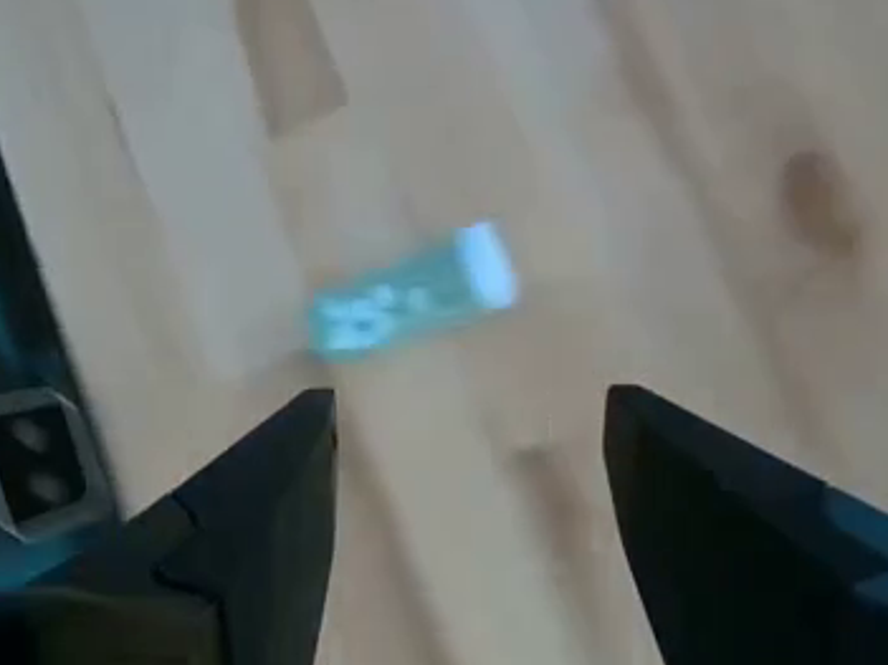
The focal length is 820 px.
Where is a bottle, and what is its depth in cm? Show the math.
Location: (416, 297)
Opposite edges: (310, 329), (510, 258)
Span in pixels = √((510 - 310)² + (329 - 258)²) = 212 px
Real span ≈ 6.8 cm
Distance = focal length × real span / span in pixels = 820 × 6.8 / 212 = 26.3 cm
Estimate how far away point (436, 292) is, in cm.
24.7
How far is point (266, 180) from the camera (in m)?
0.280
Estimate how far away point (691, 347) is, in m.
0.244
